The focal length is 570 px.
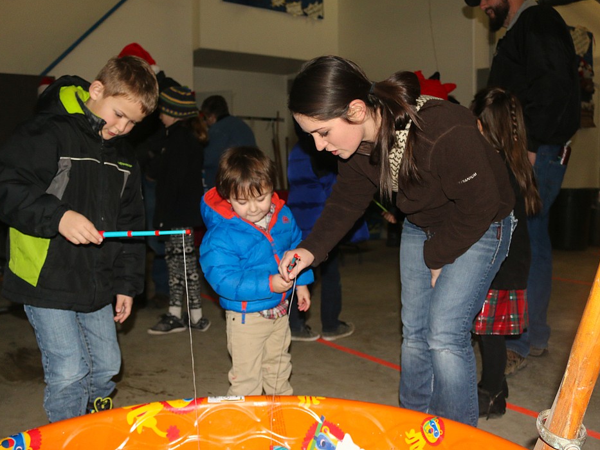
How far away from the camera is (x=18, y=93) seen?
5.45 m

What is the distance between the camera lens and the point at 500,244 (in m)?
1.77

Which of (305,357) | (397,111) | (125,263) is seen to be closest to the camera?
(397,111)

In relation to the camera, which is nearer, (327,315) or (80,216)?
(80,216)

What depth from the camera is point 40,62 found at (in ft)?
20.5

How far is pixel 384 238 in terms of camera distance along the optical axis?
7839mm

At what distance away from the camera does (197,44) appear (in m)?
7.43

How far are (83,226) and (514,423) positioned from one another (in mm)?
1751

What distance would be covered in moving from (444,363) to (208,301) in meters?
2.84

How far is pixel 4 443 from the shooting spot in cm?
154

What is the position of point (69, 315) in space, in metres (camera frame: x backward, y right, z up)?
(-1.84, -0.74, -0.29)

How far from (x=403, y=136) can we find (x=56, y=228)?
1042 millimetres

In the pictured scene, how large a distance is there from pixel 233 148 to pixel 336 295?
154cm

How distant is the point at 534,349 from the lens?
2.97 metres

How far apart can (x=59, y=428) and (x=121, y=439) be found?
203mm

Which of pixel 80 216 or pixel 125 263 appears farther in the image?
pixel 125 263

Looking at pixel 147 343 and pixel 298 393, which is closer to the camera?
pixel 298 393

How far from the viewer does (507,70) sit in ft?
9.69

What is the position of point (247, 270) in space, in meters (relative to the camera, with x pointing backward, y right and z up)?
(-2.02, -0.18, -0.16)

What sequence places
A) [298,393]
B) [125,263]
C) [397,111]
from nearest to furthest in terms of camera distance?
[397,111] < [125,263] < [298,393]

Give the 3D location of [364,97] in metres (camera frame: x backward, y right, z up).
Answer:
(-1.58, 0.18, 0.35)

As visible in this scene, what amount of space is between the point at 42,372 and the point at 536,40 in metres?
2.96

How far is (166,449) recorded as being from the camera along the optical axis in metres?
1.79
